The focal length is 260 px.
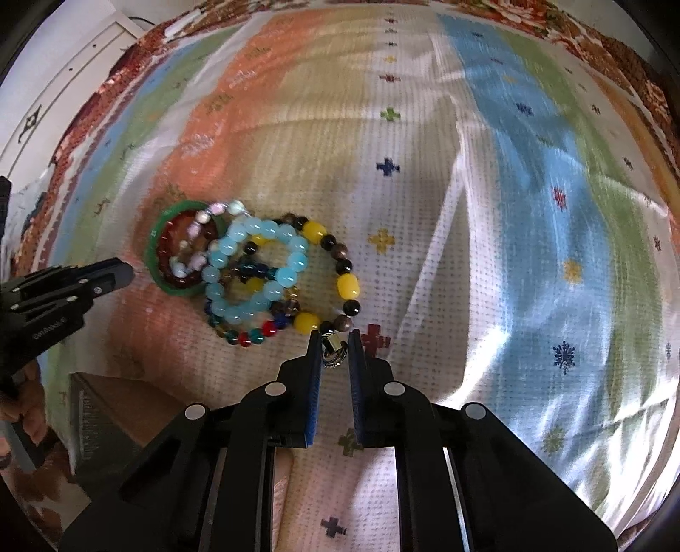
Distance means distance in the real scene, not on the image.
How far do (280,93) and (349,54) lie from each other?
0.102m

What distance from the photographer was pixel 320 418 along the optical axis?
130 millimetres

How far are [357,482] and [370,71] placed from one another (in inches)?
13.18

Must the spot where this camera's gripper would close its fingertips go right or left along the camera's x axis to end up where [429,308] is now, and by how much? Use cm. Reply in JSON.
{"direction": "right", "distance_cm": 4.9}

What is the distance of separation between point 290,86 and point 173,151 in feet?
0.471

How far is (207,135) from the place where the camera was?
215 mm

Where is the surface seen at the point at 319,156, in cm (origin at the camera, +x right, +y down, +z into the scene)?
(-1.4, -9.1, 17.9)

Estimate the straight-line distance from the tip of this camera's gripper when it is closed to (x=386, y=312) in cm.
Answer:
3.4

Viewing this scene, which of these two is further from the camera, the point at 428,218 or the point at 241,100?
the point at 241,100

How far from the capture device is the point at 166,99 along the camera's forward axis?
0.877 ft

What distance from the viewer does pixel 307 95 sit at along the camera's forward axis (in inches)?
8.09

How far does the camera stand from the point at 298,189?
0.174 metres

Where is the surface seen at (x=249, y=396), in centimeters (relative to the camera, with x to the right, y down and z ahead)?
(-2.8, 3.7, 7.3)

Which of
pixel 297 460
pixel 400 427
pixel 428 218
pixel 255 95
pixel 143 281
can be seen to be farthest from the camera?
pixel 255 95

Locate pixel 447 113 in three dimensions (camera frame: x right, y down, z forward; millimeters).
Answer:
(90, -137, 172)

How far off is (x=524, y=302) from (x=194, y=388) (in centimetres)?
22.3

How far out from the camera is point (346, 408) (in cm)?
12.8

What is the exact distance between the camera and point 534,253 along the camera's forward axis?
136 mm

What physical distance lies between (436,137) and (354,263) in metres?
0.117

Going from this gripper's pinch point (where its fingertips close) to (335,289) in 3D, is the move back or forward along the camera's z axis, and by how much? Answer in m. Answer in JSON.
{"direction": "forward", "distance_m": 0.022}

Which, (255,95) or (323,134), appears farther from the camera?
(255,95)

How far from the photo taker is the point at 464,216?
0.483 feet

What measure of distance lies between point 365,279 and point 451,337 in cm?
5.9

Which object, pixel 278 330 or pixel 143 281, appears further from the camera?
pixel 143 281

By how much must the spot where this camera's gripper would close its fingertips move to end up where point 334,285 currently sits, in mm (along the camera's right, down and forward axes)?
(-4, -32, 23)

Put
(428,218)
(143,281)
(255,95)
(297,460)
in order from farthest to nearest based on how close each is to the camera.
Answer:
(255,95), (143,281), (428,218), (297,460)

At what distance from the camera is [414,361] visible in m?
0.130
